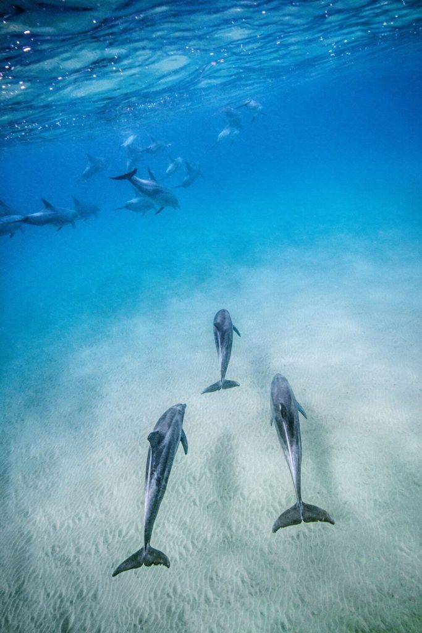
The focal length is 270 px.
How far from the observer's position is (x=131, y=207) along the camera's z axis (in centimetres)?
1064

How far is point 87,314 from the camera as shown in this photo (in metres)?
14.4

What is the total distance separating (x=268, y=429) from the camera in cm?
506

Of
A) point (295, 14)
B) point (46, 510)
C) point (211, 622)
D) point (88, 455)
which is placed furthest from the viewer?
point (295, 14)

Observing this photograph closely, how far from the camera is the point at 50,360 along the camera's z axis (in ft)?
32.9

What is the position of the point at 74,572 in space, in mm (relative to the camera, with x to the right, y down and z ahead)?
(-1874, 3515, 3760)

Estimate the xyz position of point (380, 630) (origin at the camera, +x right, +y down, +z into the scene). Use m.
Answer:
(1.67, 3.09, 2.70)

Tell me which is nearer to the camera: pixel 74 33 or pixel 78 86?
pixel 74 33

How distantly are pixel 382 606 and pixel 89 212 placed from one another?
55.8 feet

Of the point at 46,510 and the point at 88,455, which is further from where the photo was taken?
the point at 88,455

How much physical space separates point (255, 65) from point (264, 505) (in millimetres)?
26955

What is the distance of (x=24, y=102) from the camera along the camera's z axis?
14.7 metres

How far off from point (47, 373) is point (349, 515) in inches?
360

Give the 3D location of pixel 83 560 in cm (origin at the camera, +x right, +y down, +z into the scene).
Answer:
(-180, 345, 388)

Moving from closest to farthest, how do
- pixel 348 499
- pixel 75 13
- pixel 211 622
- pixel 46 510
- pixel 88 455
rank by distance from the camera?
pixel 211 622
pixel 348 499
pixel 46 510
pixel 88 455
pixel 75 13

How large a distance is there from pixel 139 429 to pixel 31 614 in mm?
2914

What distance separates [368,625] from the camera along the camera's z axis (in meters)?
2.75

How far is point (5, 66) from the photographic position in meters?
10.4

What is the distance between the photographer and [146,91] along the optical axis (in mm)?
18734

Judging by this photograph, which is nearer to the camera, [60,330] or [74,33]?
[74,33]

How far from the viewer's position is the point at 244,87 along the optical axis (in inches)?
1072

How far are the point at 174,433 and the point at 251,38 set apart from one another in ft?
63.0

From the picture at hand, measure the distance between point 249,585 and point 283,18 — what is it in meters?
19.8
